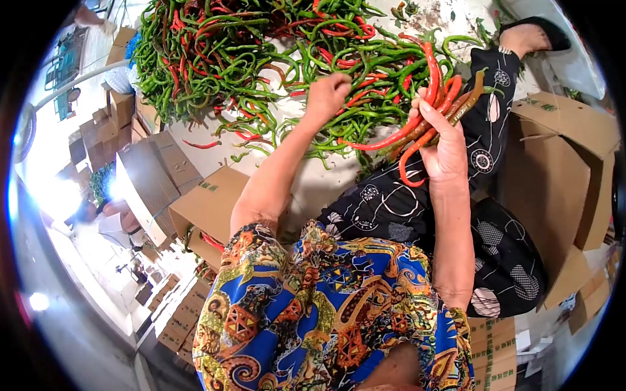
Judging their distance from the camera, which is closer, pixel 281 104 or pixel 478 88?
pixel 478 88

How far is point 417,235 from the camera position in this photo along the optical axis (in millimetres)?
343

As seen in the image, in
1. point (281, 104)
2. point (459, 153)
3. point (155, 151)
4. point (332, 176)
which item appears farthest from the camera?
point (155, 151)

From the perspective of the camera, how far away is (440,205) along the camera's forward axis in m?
0.249

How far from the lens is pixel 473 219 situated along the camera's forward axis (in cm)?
32.0

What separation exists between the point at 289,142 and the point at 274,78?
0.349 metres

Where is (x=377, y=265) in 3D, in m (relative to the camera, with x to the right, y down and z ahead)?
(0.082, 0.089, 0.238)

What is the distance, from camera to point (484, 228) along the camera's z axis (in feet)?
0.971

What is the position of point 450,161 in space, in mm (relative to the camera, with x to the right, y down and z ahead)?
(175, -45, 212)

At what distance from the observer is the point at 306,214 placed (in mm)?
785

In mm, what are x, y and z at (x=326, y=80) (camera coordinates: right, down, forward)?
(23, -218, 337)

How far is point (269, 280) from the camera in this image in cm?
19.4

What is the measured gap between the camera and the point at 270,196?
1.092 feet

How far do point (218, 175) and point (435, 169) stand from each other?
0.722 meters

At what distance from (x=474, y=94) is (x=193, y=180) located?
1030mm

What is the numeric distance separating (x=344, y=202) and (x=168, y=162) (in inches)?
35.13

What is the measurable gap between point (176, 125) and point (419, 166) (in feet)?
3.425

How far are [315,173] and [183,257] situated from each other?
1830 mm

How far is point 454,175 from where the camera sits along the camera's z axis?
217 mm

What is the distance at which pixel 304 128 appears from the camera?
1.092ft

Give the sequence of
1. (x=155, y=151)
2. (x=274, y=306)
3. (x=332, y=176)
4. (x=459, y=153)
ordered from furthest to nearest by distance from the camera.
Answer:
(x=155, y=151) > (x=332, y=176) > (x=459, y=153) > (x=274, y=306)

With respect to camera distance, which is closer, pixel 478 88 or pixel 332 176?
pixel 478 88
